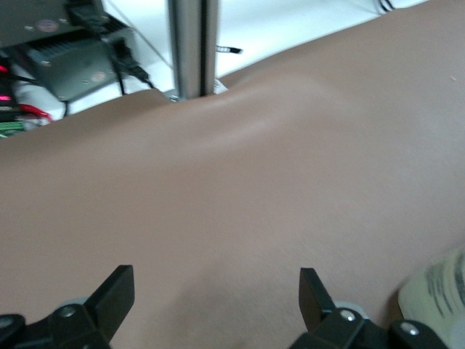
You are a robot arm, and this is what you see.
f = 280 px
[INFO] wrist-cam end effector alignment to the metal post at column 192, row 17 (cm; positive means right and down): -3, -20
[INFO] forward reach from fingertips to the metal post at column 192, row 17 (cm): 11
